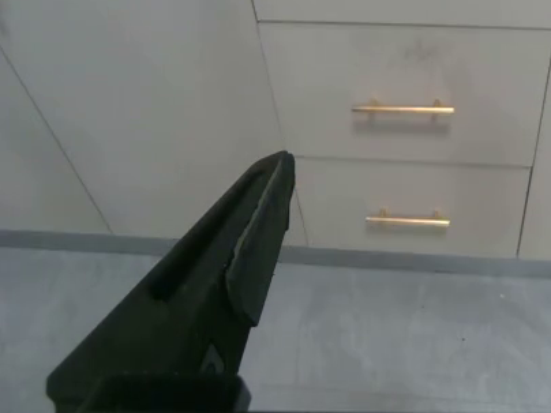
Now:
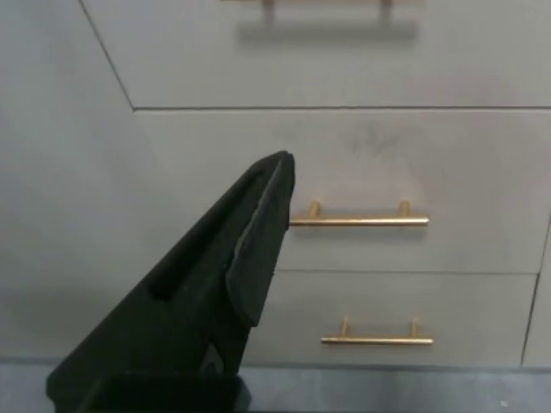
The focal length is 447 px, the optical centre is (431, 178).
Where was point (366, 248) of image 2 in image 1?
[405, 141]
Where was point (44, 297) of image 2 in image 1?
[154, 184]
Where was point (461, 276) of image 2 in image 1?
[473, 169]
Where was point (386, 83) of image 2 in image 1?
[431, 6]
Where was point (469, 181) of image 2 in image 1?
[483, 85]
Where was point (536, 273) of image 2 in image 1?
[530, 167]
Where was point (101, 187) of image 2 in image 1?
[223, 82]
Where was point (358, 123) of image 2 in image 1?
[409, 35]
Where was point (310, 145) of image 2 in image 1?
[376, 55]
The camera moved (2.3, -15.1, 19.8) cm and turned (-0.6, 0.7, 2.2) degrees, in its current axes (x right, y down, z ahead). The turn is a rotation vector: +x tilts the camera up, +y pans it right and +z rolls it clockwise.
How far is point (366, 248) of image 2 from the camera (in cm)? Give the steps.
Match in image 1: (405, 141)
Lens distortion: small
With the camera's turn undone = (405, 141) rotated by (0.6, -0.7, -2.2) degrees = (398, 137)
Shift in y = 137 - 248 = -111 px
Pixels from centre = 137 - 178 = -41 px
Depth = (focal length * move down - pixels from centre * move ahead) / shift = (447 * (-15.1) - (-41) * 19.8) / (-111) = (-6749.7 - (-811.8)) / (-111) = -5937.9 / (-111) = 53.5 cm
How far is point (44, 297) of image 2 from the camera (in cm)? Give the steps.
Match in image 1: (154, 184)
Lens distortion: small
With the camera's turn undone = (154, 184) rotated by (0.6, -0.7, -2.2) degrees = (147, 190)
Shift in y = 190 - 297 = -107 px
Pixels from centre = 190 - 178 = 12 px
Depth = (focal length * move down - pixels from centre * move ahead) / shift = (447 * (-15.1) - 12 * 19.8) / (-107) = (-6749.7 - 237.6) / (-107) = -6987.3 / (-107) = 65.3 cm
